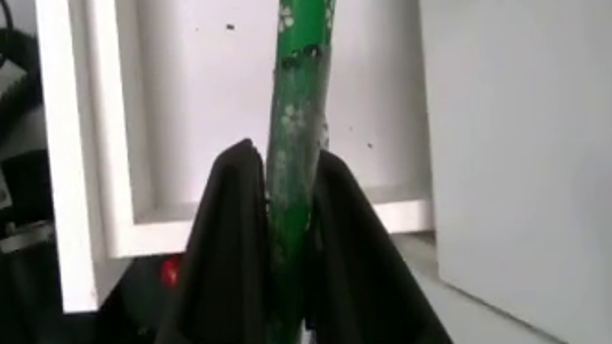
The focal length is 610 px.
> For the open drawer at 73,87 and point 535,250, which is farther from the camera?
the open drawer at 73,87
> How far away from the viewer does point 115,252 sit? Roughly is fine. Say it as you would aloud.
thirty-three centimetres
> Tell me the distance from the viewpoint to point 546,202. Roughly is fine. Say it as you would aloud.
twenty-one centimetres
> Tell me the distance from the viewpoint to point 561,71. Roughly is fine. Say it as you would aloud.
twenty centimetres
